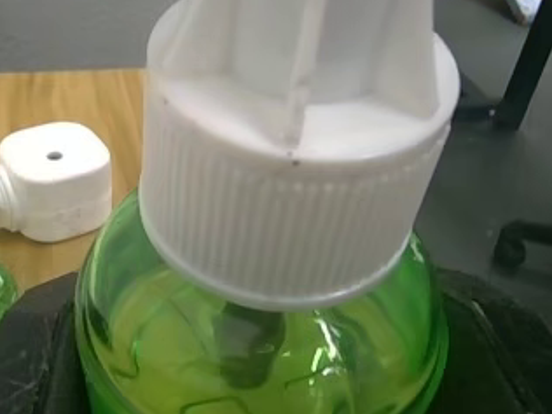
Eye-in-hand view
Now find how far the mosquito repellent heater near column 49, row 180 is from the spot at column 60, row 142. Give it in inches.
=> Around 1.2 in
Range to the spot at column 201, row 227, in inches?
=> Around 2.4 in
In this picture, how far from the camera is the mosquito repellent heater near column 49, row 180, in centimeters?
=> Around 31.6 cm
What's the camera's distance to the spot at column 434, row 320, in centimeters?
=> Around 7.6 cm
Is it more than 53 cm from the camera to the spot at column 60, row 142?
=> No
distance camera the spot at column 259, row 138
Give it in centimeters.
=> Around 5.6 cm
